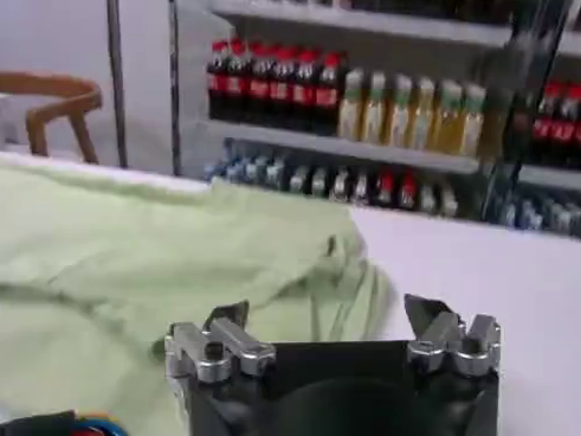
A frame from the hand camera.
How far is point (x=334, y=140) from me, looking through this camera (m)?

approximately 1.186m

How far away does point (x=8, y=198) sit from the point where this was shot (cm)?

approximately 45.0cm

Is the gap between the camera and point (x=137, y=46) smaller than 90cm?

no

